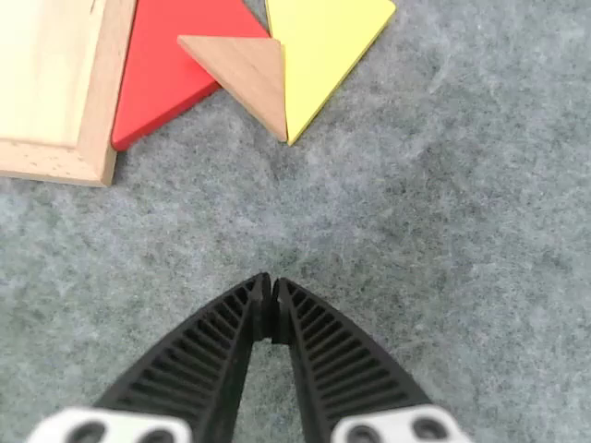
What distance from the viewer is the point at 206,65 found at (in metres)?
0.143

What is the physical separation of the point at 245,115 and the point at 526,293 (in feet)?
0.396

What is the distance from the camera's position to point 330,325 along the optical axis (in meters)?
0.104

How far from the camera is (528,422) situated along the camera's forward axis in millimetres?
145

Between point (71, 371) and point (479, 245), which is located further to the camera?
point (479, 245)

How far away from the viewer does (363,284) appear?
5.71 inches

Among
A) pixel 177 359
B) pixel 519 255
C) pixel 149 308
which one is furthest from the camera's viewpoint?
pixel 519 255

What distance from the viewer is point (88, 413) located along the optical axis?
73 millimetres

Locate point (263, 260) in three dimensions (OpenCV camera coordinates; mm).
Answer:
(-9, 15, 142)

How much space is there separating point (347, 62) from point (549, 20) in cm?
9.2

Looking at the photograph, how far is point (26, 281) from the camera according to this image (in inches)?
5.21

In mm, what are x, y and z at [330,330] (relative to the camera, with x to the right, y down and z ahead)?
(10, 29, 105)

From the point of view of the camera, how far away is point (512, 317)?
0.151m

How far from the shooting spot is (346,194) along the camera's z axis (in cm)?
15.0

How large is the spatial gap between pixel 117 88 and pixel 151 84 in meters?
0.011

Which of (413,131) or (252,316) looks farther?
(413,131)

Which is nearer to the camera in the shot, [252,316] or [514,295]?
[252,316]

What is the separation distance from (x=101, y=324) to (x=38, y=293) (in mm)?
22

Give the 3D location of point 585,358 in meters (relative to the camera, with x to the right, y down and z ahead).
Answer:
(0.107, 0.052, 0.152)

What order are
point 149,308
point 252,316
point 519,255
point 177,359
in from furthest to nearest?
point 519,255 → point 149,308 → point 252,316 → point 177,359

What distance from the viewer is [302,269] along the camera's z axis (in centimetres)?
14.3

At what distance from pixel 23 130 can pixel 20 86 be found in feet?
0.053

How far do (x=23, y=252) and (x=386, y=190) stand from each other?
12.3 cm
